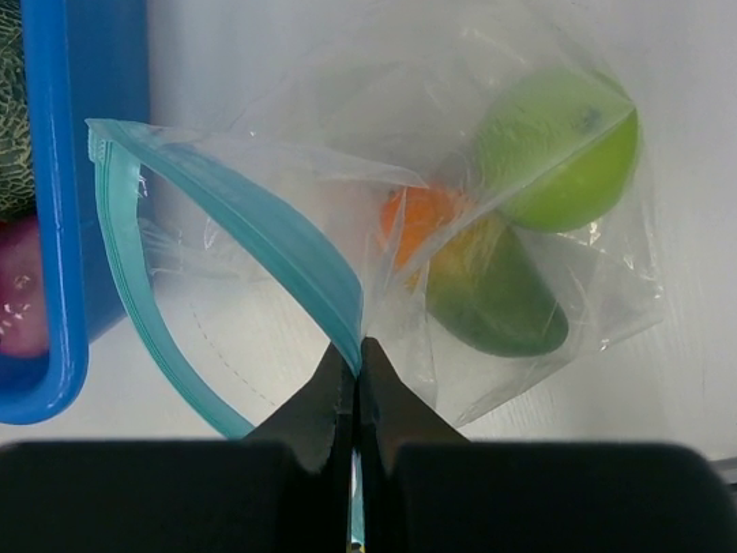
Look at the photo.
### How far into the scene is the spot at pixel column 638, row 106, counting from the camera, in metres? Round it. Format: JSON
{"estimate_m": 0.30}

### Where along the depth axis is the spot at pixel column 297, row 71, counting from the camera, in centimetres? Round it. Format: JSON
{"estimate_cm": 33}

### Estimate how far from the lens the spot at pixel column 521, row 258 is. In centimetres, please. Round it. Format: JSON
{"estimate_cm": 30}

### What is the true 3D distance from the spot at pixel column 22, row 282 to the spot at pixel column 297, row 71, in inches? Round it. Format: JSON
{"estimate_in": 8}

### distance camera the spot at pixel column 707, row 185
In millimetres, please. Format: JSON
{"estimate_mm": 305}

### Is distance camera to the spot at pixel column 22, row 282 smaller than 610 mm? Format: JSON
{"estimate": true}

